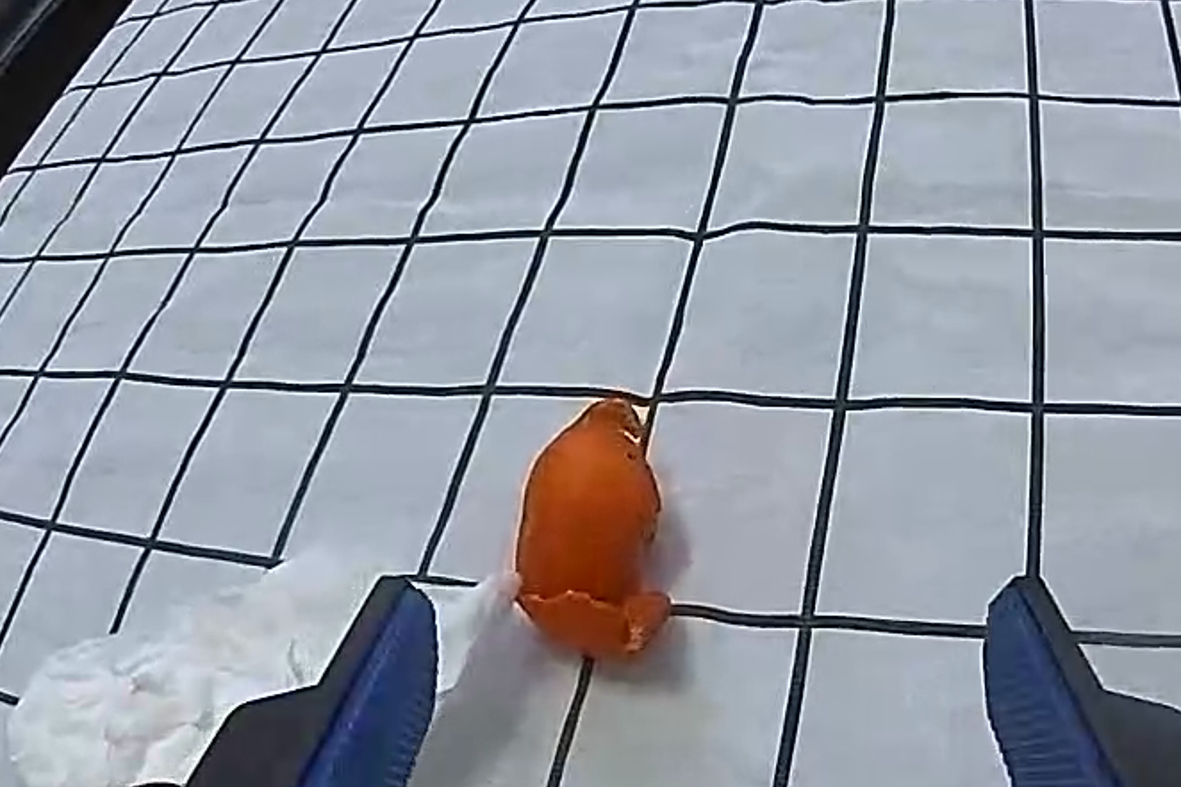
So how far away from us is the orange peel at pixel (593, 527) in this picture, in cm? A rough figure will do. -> 19 centimeters.
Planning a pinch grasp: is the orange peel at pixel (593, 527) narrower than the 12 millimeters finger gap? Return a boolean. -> False
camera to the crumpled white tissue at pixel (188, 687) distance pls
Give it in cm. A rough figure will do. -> 18 centimeters.
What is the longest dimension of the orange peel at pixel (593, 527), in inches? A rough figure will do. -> 2 inches.
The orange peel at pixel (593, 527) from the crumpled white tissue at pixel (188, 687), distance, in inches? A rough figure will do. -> 3 inches.
